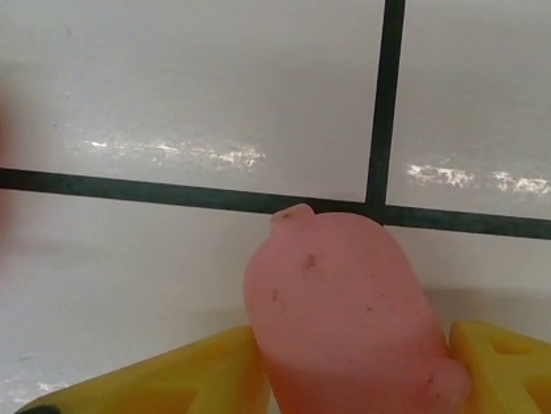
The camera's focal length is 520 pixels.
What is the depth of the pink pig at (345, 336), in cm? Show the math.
Real size ≈ 2.8 cm
Endpoints: (260, 349), (439, 323)
Apparent size = sqrt((439 - 260)^2 + (349 - 323)^2) = 181 px
Distance = focal length * real size / apparent size = 520 * 2.8 / 181 = 8.0 cm
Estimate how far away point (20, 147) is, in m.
0.100
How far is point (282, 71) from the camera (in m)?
0.101
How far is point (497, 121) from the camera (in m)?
0.102
